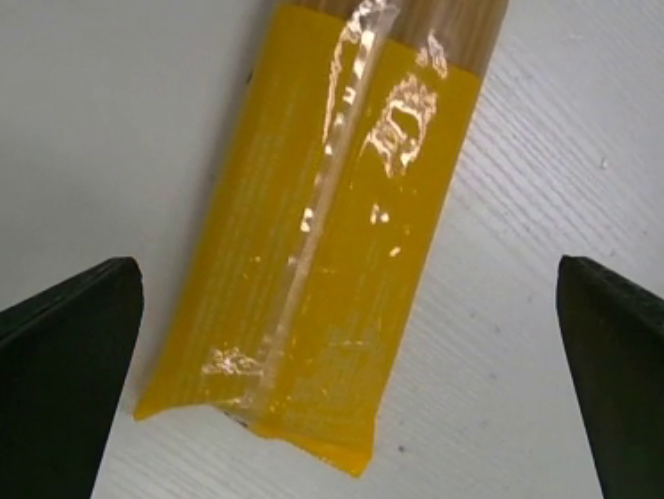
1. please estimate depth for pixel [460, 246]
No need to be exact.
Along the camera's viewing axis, pixel [460, 246] is 28 centimeters out.
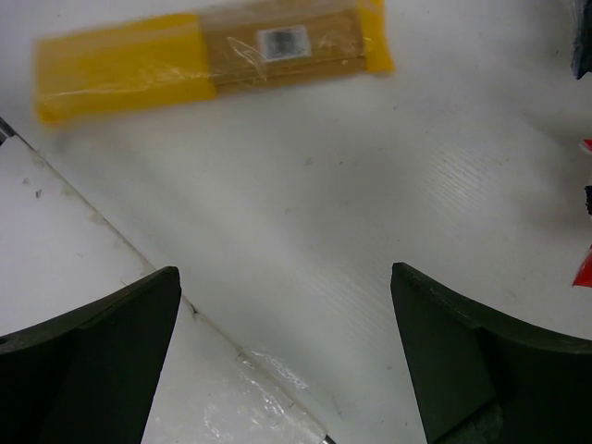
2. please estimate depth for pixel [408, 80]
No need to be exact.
Along the camera's viewing axis, pixel [408, 80] is 30 centimeters out.
